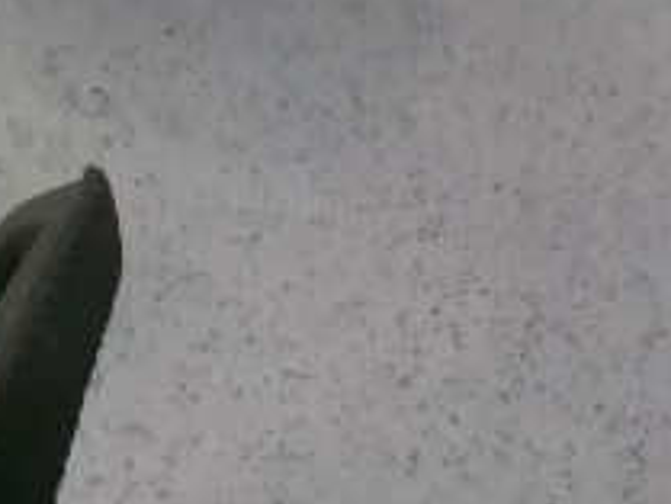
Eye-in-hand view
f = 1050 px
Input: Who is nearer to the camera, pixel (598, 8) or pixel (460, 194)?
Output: Pixel (460, 194).
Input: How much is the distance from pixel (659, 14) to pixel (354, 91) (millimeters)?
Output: 149 mm.
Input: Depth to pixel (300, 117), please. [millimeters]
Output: 407 mm.
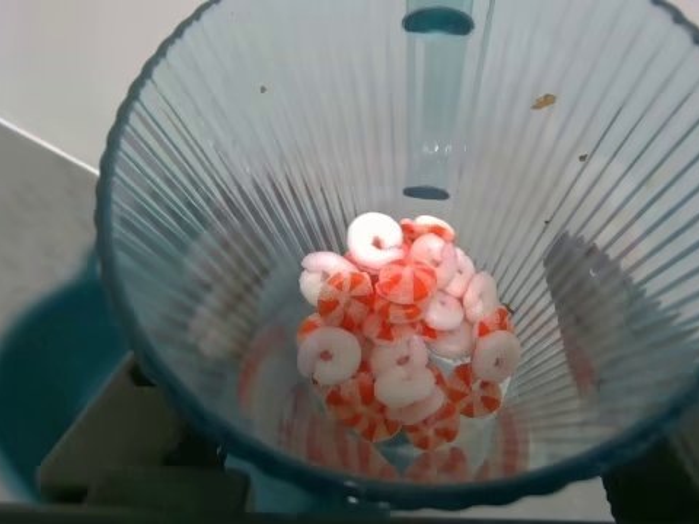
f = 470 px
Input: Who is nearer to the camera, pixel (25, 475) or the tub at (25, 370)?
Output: Pixel (25, 475).
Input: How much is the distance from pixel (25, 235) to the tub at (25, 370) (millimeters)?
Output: 142 mm.
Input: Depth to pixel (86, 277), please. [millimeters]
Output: 274 mm.
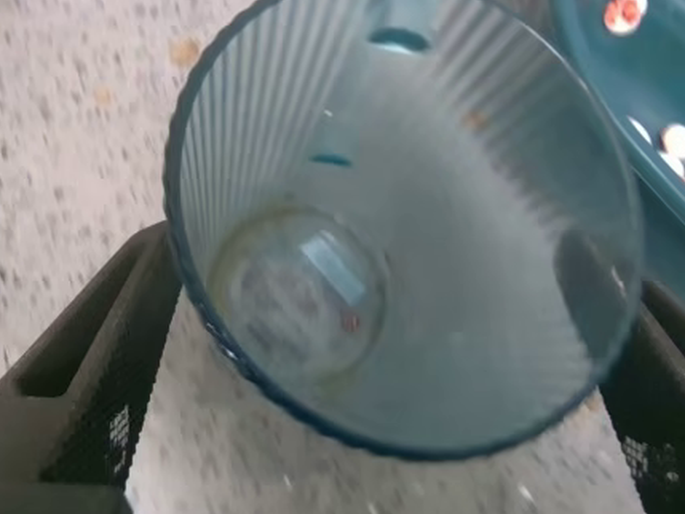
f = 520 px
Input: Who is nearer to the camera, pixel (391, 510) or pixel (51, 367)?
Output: Pixel (51, 367).
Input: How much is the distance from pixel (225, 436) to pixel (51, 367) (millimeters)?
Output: 97 mm.
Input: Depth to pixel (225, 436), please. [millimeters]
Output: 167 mm.
